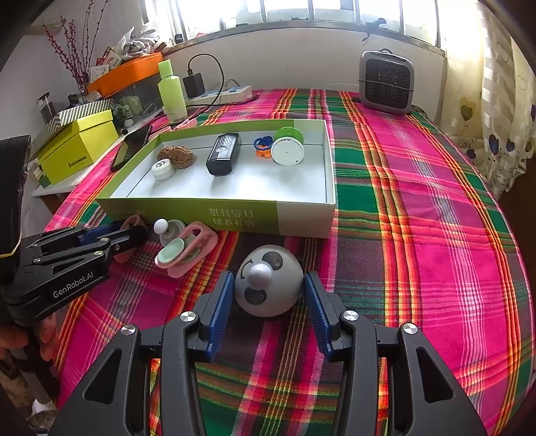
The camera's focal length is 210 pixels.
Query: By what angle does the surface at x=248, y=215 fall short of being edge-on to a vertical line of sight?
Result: 2°.
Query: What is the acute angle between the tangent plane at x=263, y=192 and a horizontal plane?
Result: 2°.
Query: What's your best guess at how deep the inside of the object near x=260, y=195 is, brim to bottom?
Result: 3.6 cm.
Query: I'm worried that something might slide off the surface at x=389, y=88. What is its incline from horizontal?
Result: 86°.
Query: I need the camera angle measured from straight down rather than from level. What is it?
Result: 43°.
